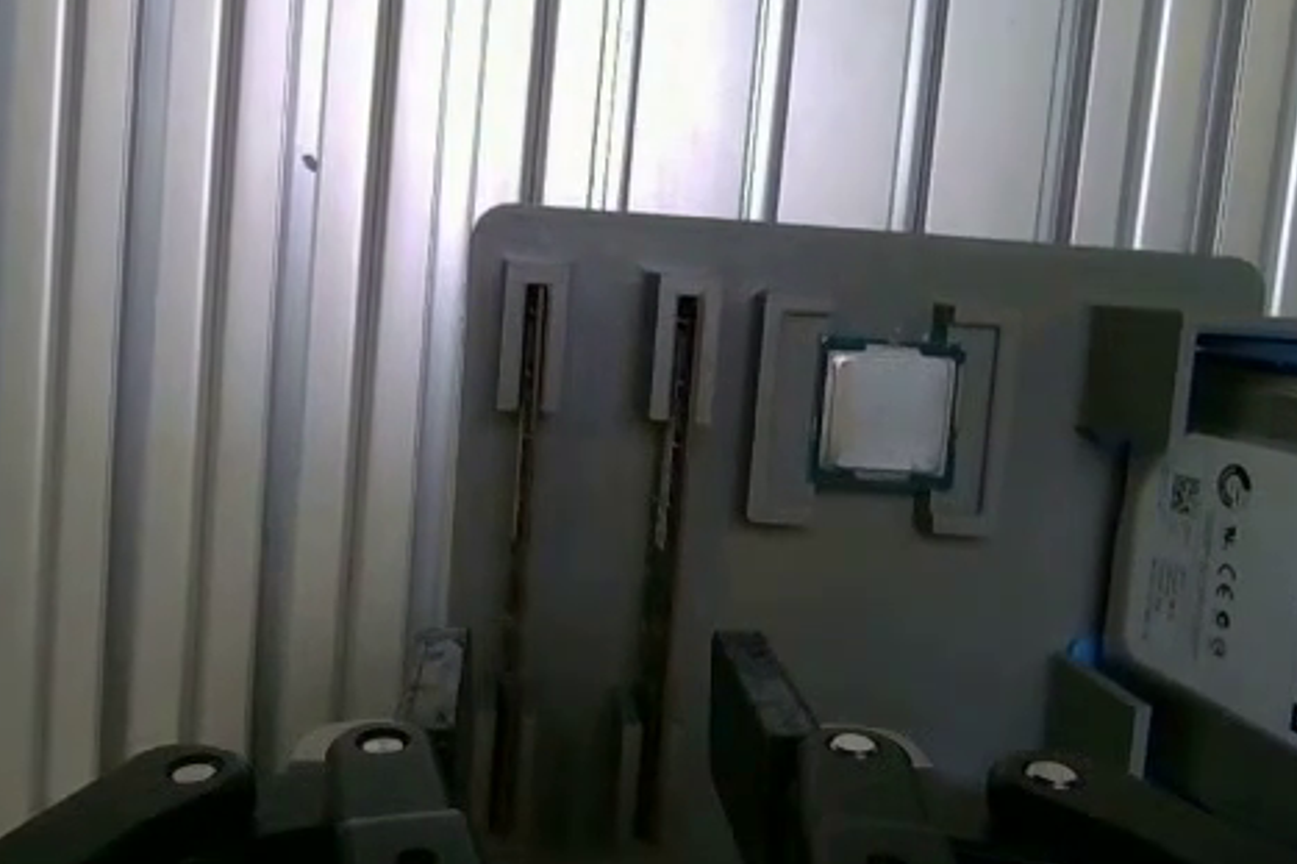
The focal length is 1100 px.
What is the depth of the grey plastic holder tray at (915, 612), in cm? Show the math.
Real size ≈ 17.2 cm
Opposite edges: (451, 565), (1099, 612)
Size in the image = √((1099 − 451)² + (612 − 565)²) = 650 px
Depth = focal length × real size / size in the image = 1100 × 17.2 / 650 = 29.1 cm
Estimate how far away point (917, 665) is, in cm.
28.8
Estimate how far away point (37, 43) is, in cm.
27.7
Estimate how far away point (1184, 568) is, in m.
0.255
